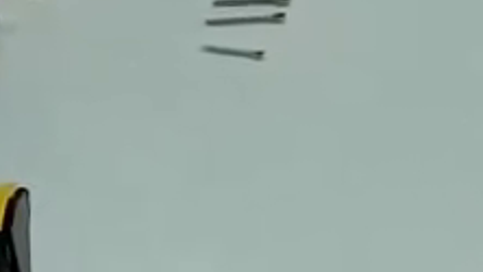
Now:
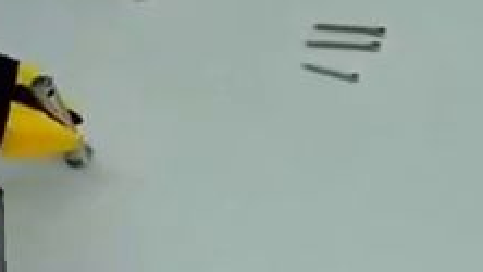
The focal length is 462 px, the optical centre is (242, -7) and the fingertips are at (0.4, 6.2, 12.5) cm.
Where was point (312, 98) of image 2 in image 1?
[218, 84]
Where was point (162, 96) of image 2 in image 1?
[63, 100]
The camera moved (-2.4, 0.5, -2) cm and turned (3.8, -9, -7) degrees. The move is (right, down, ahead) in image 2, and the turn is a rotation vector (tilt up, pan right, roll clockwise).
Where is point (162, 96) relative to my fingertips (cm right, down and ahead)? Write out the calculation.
Match in image 1: (63, 100)
Lens distortion: too large to triangulate
Estimated depth ≈ 30.0 cm
Right of the camera ≈ -5.4 cm
Down from the camera ≈ 6.9 cm
From the fingertips = (right, down, depth) - fingertips = (-5.4, 6.9, 30.0) - (0.4, 6.2, 12.5) = (-5.8, 0.7, 17.5) cm
Between the fingers? no
